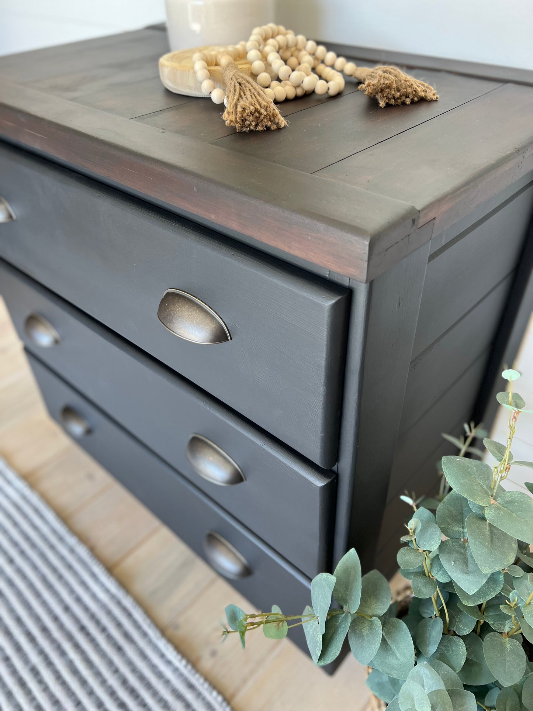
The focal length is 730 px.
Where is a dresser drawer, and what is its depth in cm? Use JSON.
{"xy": [177, 502], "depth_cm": 113.1}
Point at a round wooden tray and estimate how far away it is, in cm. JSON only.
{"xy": [186, 73], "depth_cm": 86.0}
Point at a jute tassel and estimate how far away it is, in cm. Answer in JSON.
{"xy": [393, 86], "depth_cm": 82.8}
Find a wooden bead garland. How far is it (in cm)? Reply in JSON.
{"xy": [291, 76], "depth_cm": 86.0}
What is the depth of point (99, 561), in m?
1.286
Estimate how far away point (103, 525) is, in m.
1.360
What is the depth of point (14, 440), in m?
1.553
